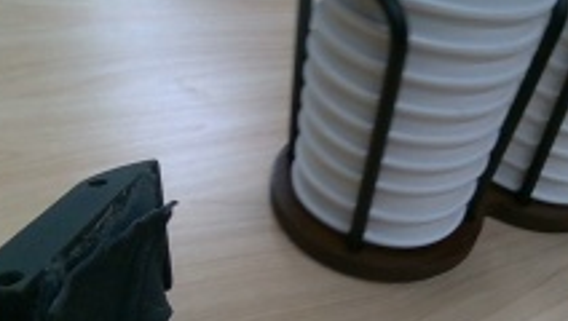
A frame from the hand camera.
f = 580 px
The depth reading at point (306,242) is 256 mm.
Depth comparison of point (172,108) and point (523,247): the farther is point (172,108).
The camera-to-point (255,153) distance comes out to 316 mm.
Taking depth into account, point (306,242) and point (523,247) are 113 mm apart.
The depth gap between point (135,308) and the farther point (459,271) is 174 mm.
